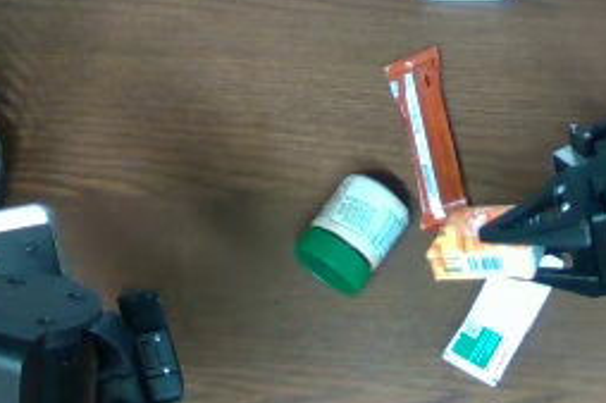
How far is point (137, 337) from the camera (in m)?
0.590
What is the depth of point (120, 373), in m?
0.573
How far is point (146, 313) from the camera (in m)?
0.591
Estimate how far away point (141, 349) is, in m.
0.592
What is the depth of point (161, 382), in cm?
60.3
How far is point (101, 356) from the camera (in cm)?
56.6
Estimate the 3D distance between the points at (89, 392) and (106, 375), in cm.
10.1
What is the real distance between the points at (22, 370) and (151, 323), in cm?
16.6
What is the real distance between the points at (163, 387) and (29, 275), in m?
0.144
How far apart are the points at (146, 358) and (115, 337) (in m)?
0.036
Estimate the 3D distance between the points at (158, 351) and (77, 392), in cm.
13.3
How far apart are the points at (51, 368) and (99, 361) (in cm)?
12.2
